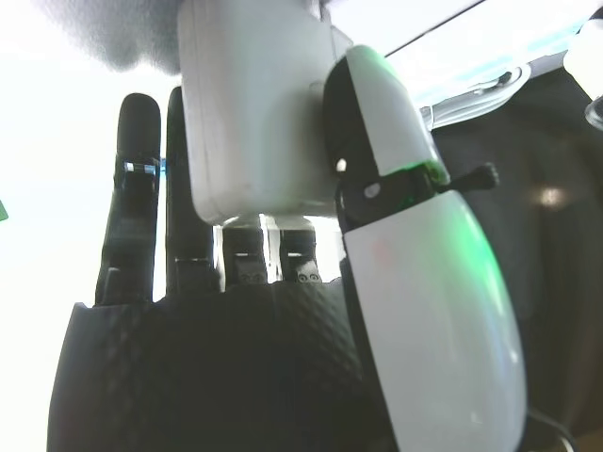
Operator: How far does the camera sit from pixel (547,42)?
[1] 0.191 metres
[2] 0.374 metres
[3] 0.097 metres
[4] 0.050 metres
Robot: 1
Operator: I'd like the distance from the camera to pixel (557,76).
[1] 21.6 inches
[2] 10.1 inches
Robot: 1
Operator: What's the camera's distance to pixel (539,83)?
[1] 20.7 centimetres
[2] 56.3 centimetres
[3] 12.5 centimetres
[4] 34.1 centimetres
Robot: 2
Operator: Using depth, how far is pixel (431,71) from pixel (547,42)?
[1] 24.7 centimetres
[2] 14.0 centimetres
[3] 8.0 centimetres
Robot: 3
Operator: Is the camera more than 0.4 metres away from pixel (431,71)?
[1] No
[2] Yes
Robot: 1
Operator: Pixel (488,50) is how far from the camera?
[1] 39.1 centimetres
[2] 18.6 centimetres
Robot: 2
